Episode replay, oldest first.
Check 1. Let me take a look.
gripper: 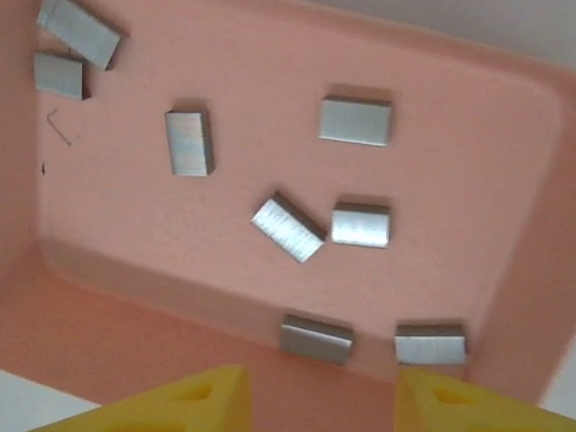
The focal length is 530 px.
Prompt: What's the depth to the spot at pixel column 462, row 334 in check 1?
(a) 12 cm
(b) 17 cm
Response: b

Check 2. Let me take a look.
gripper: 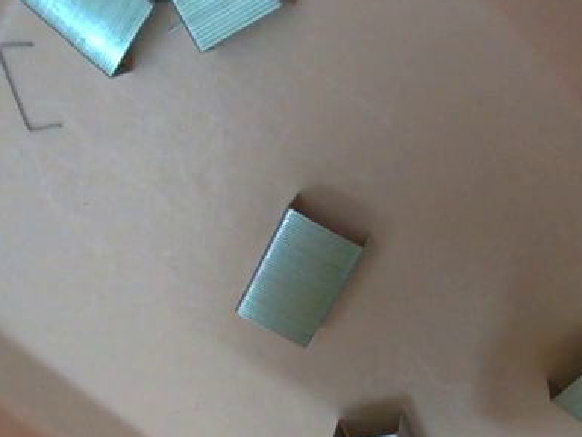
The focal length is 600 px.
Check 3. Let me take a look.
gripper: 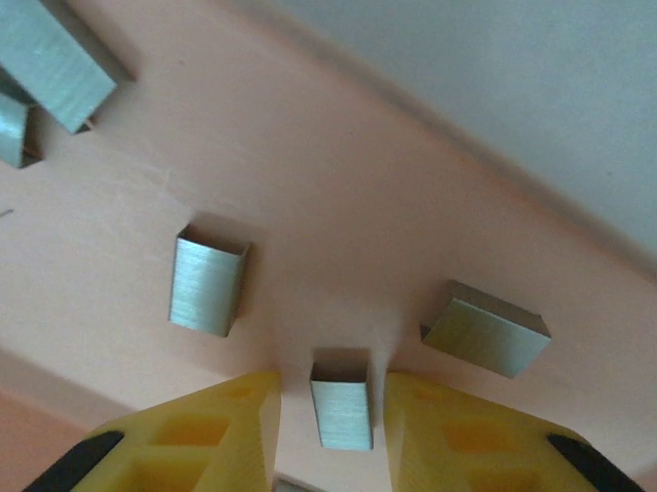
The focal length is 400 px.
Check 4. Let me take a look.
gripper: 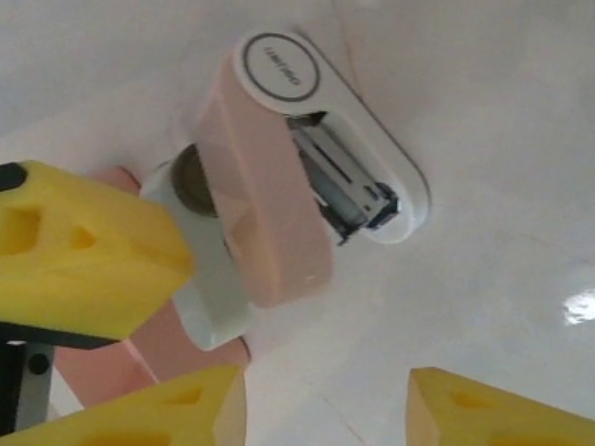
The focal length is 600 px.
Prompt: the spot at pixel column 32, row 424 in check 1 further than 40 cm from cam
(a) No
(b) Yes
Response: a

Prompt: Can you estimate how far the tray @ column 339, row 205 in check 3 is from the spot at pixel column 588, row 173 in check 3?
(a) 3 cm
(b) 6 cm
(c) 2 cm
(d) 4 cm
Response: d

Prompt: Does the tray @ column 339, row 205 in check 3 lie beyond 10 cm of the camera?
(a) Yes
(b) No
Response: b

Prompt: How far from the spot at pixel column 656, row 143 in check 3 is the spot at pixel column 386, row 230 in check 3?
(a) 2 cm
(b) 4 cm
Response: b

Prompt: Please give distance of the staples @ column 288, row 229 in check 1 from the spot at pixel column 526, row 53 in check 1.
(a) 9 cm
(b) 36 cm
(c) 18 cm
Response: a

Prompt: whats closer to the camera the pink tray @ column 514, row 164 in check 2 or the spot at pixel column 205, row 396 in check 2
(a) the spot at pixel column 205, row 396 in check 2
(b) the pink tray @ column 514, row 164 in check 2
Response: b

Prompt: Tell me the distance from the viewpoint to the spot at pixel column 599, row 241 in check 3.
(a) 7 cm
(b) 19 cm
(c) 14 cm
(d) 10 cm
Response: a

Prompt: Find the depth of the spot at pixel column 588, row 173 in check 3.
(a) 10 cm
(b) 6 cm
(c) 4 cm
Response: b

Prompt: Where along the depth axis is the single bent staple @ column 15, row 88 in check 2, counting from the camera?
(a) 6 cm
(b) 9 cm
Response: b

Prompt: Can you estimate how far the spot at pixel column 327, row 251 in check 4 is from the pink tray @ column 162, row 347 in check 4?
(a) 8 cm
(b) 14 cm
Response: b

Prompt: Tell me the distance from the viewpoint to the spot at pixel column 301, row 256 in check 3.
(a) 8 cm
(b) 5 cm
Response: a

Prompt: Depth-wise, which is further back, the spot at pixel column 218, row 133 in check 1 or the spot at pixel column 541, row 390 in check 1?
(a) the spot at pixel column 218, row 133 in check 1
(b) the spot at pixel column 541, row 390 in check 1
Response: a

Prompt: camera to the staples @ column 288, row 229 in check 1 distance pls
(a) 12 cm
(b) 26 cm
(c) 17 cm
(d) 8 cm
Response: c

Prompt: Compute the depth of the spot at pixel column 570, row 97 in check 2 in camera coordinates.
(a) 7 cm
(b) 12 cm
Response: a

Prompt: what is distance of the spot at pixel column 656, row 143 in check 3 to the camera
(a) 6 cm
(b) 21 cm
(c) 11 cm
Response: a

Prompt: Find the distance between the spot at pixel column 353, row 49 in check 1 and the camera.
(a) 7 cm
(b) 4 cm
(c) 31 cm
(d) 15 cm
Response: d

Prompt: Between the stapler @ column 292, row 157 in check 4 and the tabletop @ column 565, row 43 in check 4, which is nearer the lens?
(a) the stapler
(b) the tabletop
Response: b

